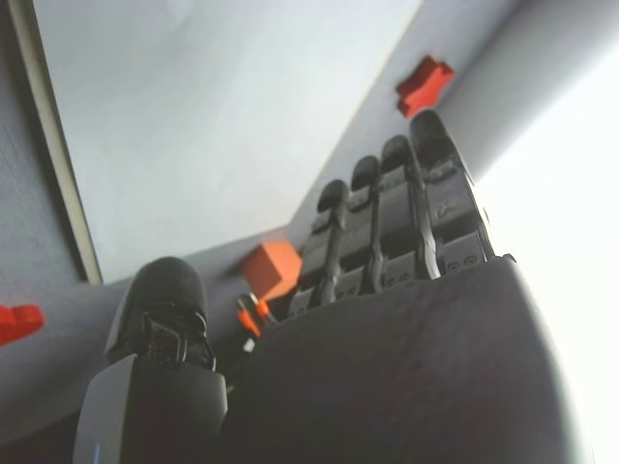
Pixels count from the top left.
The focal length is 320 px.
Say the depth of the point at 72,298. 29.3cm
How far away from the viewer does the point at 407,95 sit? 30.5cm
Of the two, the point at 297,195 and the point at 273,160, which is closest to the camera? The point at 273,160
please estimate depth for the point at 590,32 28.1cm
